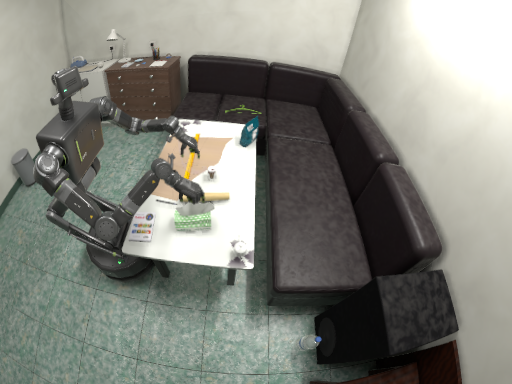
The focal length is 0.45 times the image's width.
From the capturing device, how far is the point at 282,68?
2.256 m

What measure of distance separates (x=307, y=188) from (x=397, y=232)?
716mm

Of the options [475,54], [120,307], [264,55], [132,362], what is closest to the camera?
[475,54]

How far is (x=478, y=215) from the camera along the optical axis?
2.331 ft

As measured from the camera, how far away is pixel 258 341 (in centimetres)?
124.8

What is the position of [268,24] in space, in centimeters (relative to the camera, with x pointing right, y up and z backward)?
(13.5, 181.5, -204.3)

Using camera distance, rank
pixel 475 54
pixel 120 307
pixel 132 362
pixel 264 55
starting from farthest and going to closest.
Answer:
pixel 264 55, pixel 120 307, pixel 132 362, pixel 475 54

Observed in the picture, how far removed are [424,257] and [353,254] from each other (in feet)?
1.538

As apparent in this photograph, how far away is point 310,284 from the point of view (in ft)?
3.710

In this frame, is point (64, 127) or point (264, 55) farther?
point (264, 55)

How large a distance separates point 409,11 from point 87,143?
219.2 centimetres

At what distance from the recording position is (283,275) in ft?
3.777

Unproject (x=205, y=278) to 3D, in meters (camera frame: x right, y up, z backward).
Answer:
(-0.349, -0.598, -1.495)

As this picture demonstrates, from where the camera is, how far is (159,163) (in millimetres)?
764

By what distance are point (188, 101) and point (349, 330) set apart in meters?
2.419

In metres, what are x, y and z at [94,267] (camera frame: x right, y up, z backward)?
(-1.209, -0.565, -1.370)

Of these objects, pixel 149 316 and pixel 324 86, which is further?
pixel 324 86

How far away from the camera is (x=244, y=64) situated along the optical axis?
222.3 centimetres

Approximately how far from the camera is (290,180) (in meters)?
1.638

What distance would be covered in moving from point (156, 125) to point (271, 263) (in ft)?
3.220

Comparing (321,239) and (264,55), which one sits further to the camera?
(264,55)

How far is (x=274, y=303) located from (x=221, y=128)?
138.2 cm

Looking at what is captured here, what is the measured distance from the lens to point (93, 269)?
1.358 meters
